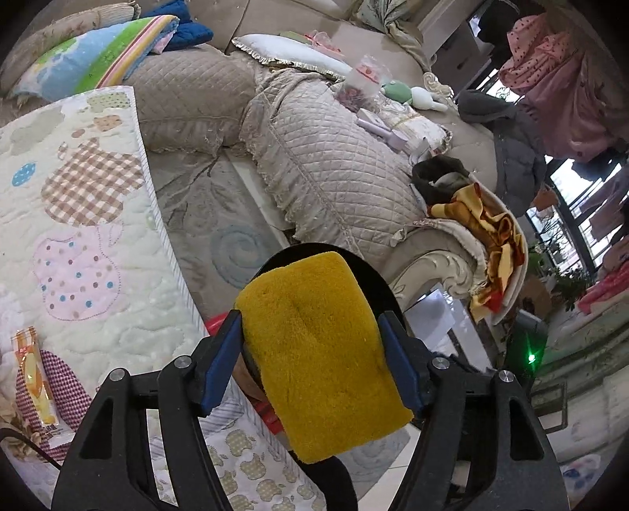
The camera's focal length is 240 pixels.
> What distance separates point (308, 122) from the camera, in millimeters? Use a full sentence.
In camera coordinates, point (308, 122) has a depth of 736 mm.
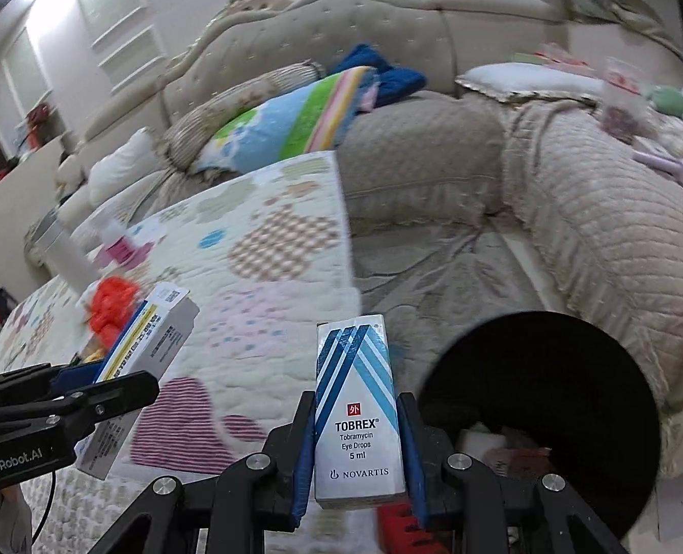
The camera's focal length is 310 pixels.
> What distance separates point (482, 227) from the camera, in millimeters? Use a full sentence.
In camera coordinates, point (482, 227) has a depth of 1038 mm.
